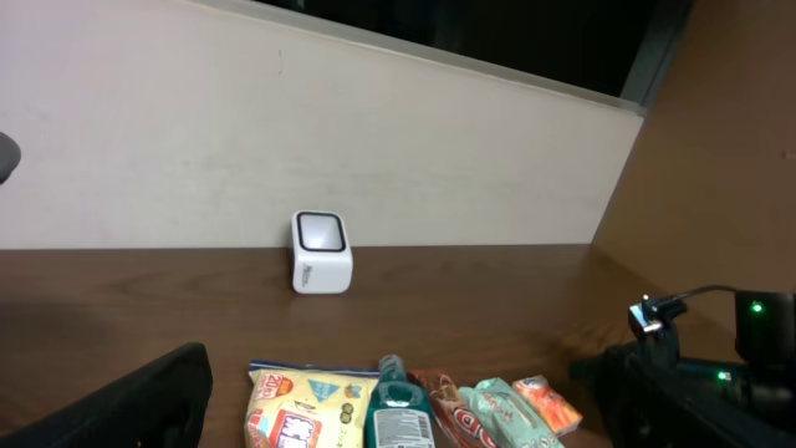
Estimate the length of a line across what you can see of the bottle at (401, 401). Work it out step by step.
Actual size ≈ 6.5 cm
Endpoints: (371, 401), (429, 401)
Size in pixels = 429 − 371 = 58 px
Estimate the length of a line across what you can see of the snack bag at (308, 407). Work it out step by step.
Actual size ≈ 11.1 cm
Endpoints: (248, 403), (366, 412)
Size in pixels = √((366 − 248)² + (412 − 403)²) = 118 px
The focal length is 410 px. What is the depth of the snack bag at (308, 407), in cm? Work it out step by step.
Depth = focal length × actual size / size in pixels = 410 × 11.1 / 118 = 38.6 cm
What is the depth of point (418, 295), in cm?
68.0
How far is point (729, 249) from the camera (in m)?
0.825
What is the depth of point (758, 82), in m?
0.780
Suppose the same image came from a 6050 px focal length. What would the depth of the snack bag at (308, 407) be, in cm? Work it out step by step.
Depth = focal length × actual size / size in pixels = 6050 × 11.1 / 118 = 569.1 cm
